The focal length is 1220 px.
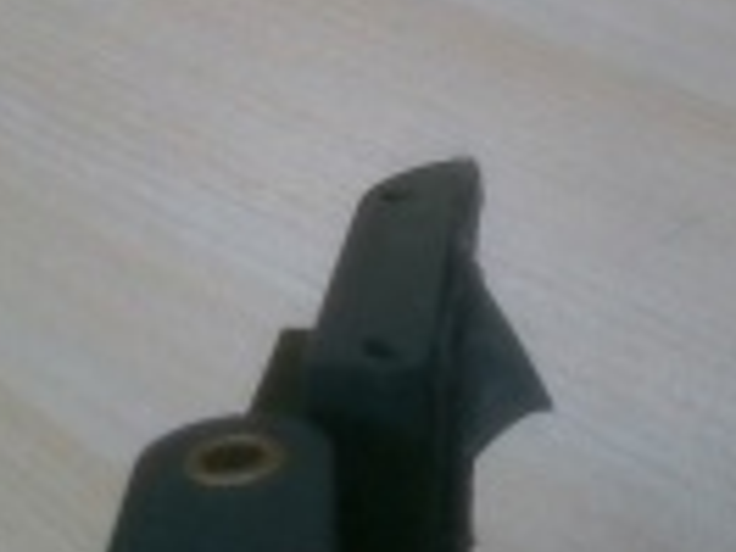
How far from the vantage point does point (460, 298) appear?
8.7 centimetres

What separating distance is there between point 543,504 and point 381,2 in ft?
0.271

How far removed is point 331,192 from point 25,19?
70 mm

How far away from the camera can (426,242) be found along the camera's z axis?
90 mm

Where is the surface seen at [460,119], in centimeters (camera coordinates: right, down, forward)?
(1.4, -2.3, 17.3)

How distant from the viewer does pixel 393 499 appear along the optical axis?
0.076m

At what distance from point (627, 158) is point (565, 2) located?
2.9cm

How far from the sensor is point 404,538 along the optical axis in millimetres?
77

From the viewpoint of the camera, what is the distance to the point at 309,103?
183 mm

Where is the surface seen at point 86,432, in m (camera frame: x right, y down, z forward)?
(-0.037, 0.021, 0.172)

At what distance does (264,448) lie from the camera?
73mm

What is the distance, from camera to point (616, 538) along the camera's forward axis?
0.465ft

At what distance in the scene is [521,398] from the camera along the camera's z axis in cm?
15.2

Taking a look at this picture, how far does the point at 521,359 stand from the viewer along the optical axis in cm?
15.2

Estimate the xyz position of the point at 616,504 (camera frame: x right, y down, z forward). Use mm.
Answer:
(30, 27, 143)

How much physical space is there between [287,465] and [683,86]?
0.362 feet

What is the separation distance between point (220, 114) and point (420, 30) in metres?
0.033
